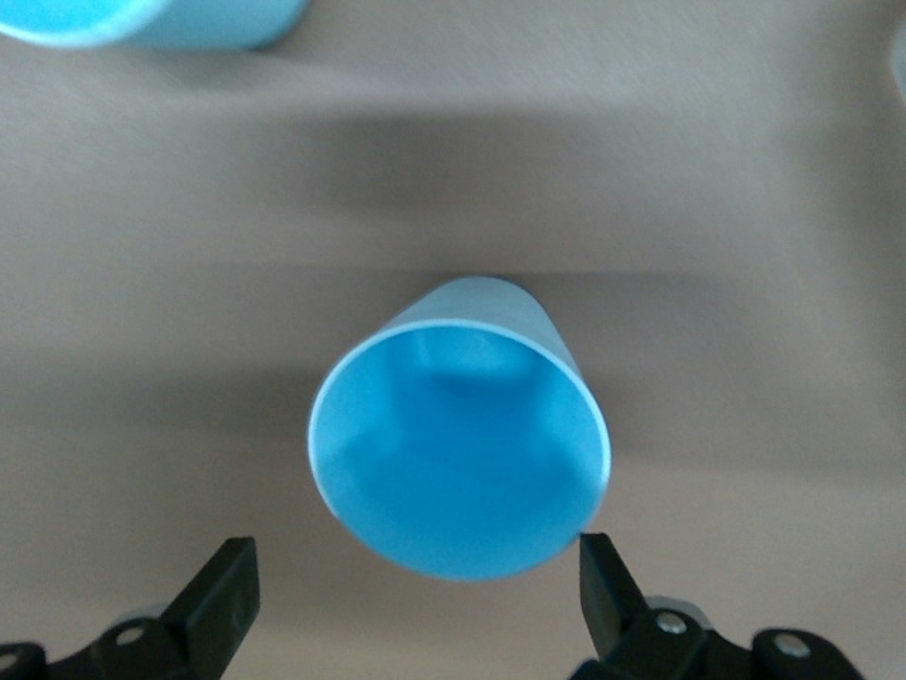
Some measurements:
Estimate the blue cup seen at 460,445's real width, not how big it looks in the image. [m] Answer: approx. 0.075 metres
